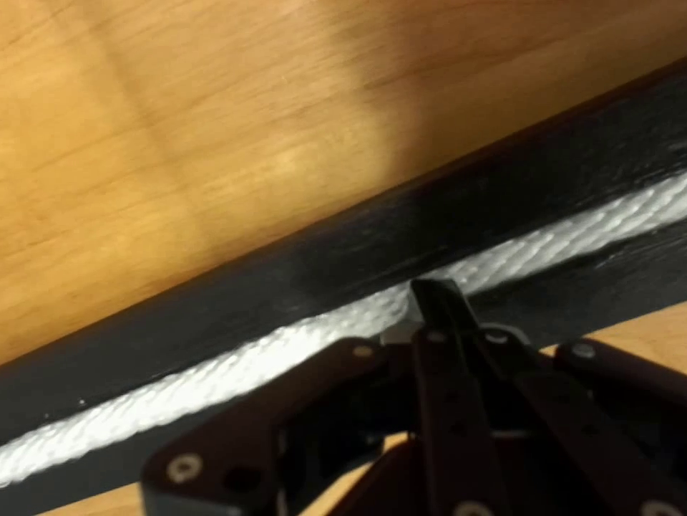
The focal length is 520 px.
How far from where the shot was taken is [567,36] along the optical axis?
18.5 cm

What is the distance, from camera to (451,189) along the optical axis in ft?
0.517

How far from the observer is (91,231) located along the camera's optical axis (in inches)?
9.54

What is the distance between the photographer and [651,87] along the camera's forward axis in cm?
14.0

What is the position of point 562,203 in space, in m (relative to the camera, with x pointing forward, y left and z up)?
(0.154, -0.064, 0.016)

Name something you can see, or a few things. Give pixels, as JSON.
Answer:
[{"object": "rope", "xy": [283, 355]}]

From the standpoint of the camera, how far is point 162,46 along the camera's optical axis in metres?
0.207

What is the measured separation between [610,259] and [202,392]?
5.92 inches

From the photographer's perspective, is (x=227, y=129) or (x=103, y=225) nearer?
(x=227, y=129)

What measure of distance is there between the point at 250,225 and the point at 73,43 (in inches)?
3.95

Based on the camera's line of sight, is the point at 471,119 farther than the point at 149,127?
No

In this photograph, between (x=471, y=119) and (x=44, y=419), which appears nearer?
(x=471, y=119)

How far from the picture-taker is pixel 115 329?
0.648 ft

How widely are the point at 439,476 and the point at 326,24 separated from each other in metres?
0.170

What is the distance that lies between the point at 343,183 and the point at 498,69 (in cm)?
7.3

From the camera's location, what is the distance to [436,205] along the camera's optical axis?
160mm

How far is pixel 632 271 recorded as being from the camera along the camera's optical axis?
15.8 cm

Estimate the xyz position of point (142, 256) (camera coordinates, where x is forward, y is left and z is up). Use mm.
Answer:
(244, 93, 0)
